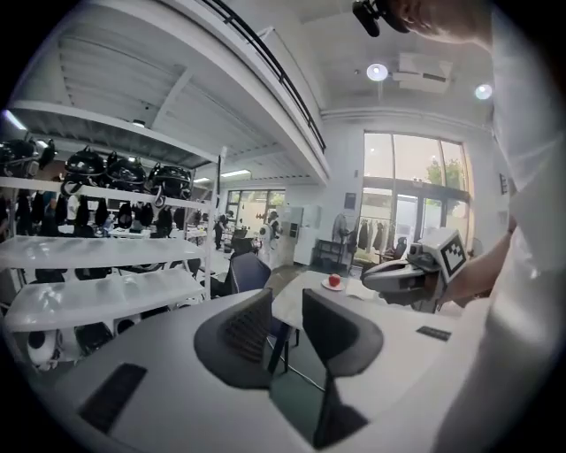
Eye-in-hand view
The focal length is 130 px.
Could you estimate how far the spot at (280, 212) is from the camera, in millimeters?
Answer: approx. 4005 mm
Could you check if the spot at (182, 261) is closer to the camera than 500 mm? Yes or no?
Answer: no
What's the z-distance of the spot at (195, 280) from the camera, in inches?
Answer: approx. 45.5 in
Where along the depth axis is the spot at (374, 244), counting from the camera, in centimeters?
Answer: approx. 320.1 cm
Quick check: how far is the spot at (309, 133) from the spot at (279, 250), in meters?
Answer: approx. 2.878 m
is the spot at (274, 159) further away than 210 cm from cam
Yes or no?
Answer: yes
